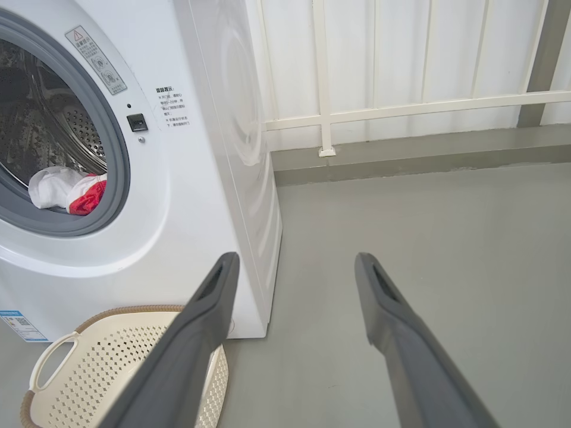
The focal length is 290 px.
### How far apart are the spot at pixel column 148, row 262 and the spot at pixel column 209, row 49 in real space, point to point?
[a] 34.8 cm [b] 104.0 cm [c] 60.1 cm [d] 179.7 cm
[a]

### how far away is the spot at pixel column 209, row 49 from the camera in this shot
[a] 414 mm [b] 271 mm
[a]

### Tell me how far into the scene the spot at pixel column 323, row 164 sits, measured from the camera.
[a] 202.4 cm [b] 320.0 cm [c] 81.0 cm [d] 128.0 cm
[d]

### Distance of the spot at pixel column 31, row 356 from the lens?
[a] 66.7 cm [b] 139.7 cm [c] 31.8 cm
[a]

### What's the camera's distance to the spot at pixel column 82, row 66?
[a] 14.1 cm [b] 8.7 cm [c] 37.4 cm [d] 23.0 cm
[c]

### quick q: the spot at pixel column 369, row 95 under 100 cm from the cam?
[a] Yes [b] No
[b]

